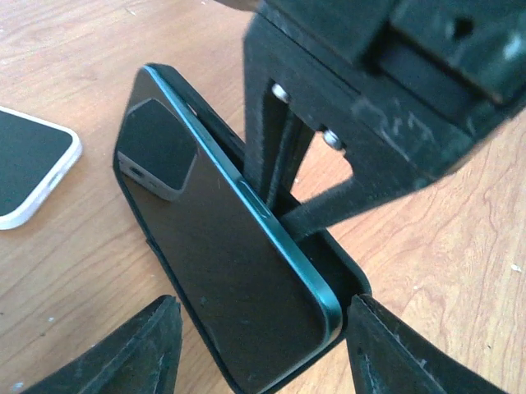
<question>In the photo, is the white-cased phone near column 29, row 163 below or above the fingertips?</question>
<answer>above</answer>
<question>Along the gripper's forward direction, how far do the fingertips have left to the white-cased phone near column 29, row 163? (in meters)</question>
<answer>0.113 m</answer>
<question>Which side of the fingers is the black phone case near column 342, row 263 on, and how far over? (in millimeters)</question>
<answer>right: 26 mm</answer>
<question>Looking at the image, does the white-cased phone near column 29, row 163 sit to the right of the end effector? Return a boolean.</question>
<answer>false</answer>
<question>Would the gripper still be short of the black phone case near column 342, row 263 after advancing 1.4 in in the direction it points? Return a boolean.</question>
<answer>false</answer>
